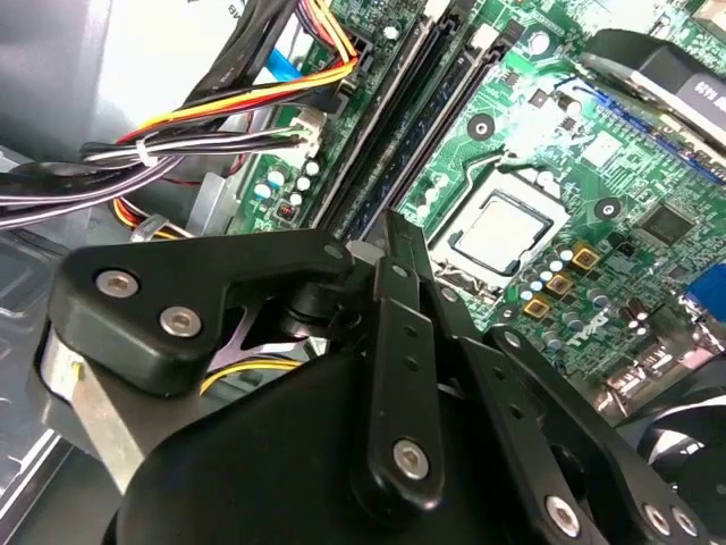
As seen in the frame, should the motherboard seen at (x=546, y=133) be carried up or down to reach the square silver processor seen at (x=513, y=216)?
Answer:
down
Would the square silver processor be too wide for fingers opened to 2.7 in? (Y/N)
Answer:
N
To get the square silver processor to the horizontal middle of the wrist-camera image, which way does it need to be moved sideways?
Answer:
left
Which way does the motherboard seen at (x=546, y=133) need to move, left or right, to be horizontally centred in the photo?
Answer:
left
